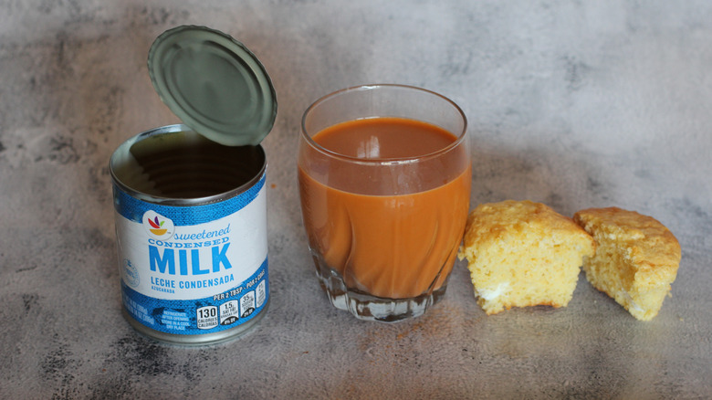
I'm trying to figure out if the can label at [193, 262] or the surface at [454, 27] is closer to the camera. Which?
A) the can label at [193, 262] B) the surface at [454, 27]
A) the can label at [193, 262]
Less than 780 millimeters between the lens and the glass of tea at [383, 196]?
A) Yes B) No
A) Yes
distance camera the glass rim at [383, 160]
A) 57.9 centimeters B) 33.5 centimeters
A) 57.9 centimeters
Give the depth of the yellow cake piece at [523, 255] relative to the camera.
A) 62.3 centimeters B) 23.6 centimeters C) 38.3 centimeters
A) 62.3 centimeters
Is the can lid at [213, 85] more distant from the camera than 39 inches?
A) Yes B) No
B) No
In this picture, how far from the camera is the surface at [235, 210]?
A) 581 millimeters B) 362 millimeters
A) 581 millimeters
